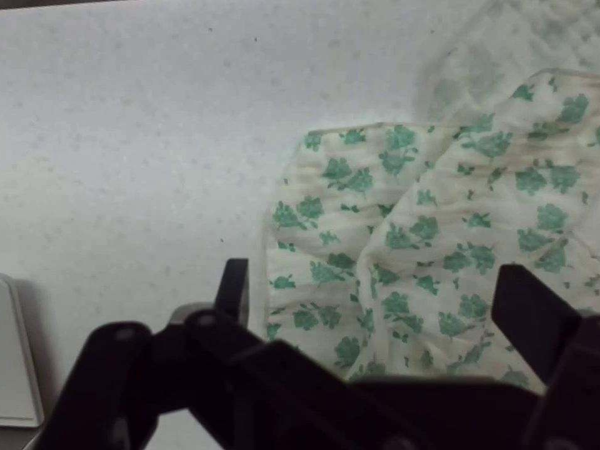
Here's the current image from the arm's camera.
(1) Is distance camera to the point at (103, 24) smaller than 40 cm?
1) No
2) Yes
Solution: 2
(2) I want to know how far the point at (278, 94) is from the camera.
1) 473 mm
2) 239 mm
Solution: 2
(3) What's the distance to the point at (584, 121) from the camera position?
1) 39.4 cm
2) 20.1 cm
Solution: 2
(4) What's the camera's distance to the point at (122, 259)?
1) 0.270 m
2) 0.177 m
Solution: 1
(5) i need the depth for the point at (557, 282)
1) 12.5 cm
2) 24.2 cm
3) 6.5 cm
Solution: 2
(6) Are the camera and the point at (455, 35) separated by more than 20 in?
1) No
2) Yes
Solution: 1
